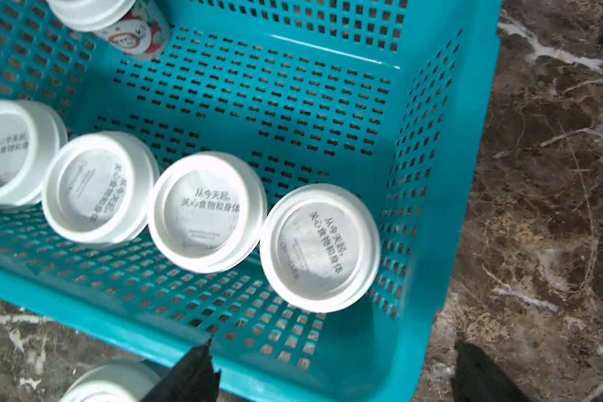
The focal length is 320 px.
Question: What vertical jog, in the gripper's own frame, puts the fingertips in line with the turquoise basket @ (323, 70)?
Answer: up: 35 mm

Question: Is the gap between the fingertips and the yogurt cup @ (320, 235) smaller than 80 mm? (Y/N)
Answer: N

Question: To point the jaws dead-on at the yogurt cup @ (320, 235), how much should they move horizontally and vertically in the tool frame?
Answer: left: 7 mm / down: 34 mm

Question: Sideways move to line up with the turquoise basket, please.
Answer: left: 8 mm

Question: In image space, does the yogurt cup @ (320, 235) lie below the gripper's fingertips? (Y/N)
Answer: N

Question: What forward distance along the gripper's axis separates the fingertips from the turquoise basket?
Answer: 238 mm

